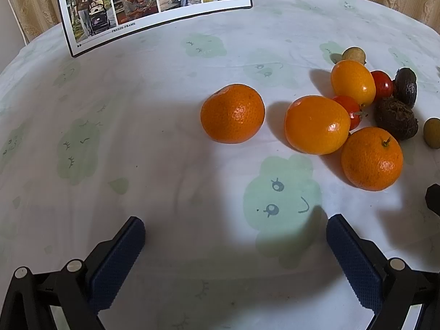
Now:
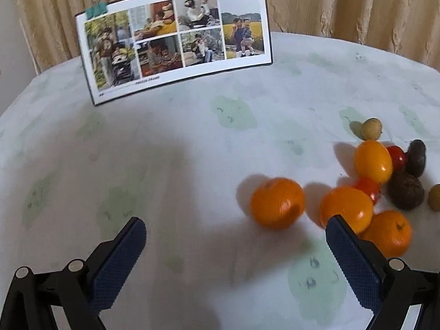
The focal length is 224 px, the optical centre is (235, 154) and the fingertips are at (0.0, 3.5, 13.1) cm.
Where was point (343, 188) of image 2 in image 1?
[313, 97]
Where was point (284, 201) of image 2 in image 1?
[237, 108]
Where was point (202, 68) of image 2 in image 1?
[178, 12]
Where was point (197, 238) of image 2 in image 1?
[146, 157]
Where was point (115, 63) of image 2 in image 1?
[91, 14]
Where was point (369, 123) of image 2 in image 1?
[350, 51]
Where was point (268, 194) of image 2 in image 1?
[219, 100]
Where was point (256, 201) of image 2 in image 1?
[206, 110]
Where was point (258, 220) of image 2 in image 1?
[210, 133]
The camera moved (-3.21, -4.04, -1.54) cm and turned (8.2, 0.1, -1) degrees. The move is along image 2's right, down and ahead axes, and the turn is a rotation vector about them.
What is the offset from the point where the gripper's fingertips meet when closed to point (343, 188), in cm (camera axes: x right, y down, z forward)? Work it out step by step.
Same point in image 1: (313, 97)
Lens distortion: too large to triangulate
Depth by eye ≈ 14.8 cm
Right of the camera ≈ 7.9 cm
Down from the camera ≈ 2.5 cm
Offset = (right, down, depth) − fingertips = (7.9, 2.5, 14.8) − (0.0, 3.5, 13.1) = (7.9, -1.0, 1.7) cm
If I closed now, would that point be between the fingertips? no
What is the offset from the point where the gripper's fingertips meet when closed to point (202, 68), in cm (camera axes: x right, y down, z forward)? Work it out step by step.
Same point in image 1: (178, 12)
Lens distortion: too large to triangulate
Depth by eye ≈ 31.6 cm
Right of the camera ≈ -5.0 cm
Down from the camera ≈ -12.9 cm
Offset = (right, down, depth) − fingertips = (-5.0, -12.9, 31.6) − (0.0, 3.5, 13.1) = (-5.0, -16.4, 18.5) cm
If I closed now, would that point be between the fingertips? no
